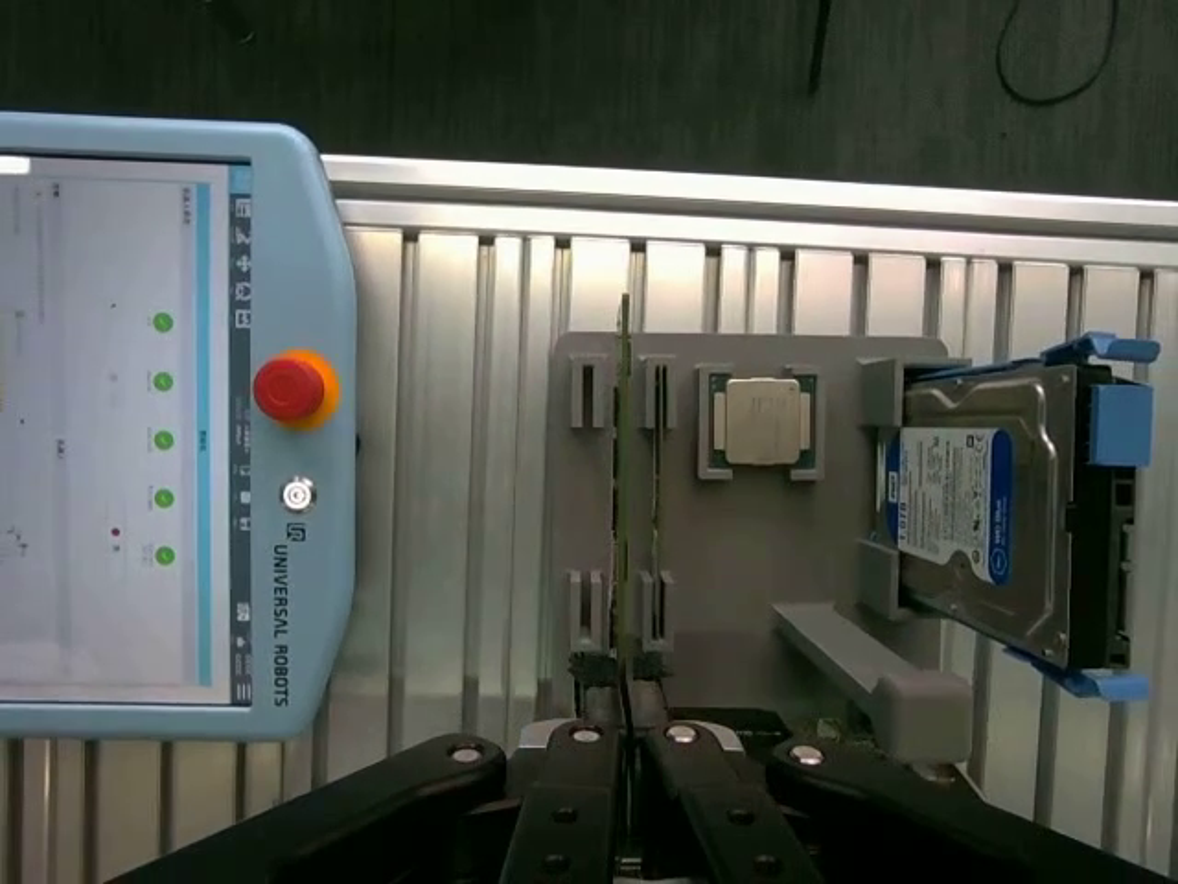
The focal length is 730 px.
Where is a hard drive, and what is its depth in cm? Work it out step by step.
Location: (1007, 496)
Edge pixels: (998, 640), (1024, 363)
Apparent size = √((1024 − 998)² + (640 − 363)²) = 278 px
Real size ≈ 10.4 cm
Depth = focal length × real size / apparent size = 730 × 10.4 / 278 = 27.3 cm
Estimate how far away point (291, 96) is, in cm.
119.8
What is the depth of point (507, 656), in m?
0.386
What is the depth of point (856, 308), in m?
0.391
